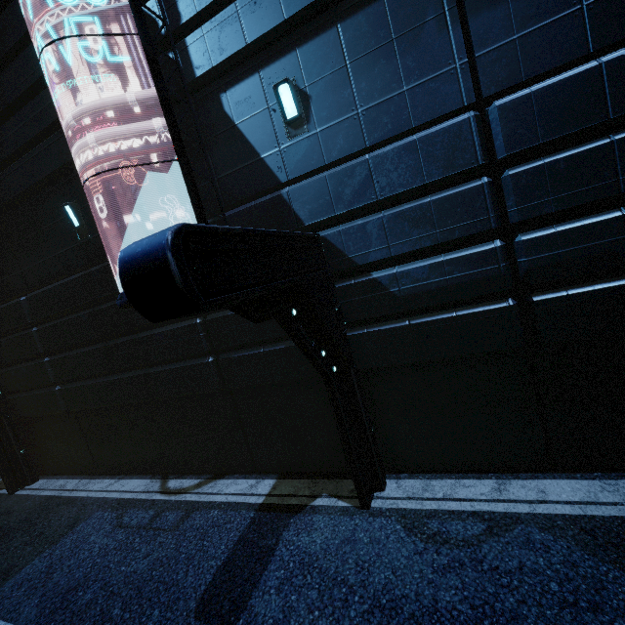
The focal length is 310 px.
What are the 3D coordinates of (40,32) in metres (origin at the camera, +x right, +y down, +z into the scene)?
(-5.56, -5.72, 6.39)

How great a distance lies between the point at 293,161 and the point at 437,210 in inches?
106

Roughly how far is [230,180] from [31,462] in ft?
39.4

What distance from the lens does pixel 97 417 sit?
30.5ft

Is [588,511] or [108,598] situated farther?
[108,598]

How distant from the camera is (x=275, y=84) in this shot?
535cm

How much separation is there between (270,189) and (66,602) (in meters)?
8.18

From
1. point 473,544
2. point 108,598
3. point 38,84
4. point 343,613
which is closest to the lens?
point 343,613

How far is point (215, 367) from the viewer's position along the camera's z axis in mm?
7141

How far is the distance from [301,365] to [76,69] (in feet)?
26.0

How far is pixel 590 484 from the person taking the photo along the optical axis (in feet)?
16.0

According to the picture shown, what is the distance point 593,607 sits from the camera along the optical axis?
3.39m

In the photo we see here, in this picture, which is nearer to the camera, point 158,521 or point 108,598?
point 108,598

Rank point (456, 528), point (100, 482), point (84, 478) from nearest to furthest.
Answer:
point (456, 528)
point (100, 482)
point (84, 478)

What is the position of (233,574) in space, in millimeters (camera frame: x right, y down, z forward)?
(-1264, 4215, 5023)

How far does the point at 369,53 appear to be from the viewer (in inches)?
194

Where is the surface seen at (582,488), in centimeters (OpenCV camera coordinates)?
(418, 273, 483)

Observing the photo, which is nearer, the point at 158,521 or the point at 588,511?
the point at 588,511

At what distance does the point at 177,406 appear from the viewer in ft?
26.4

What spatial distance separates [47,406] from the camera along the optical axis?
973cm

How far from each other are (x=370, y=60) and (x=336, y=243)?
9.46ft

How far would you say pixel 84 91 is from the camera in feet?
22.1

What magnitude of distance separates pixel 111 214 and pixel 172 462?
21.7 ft
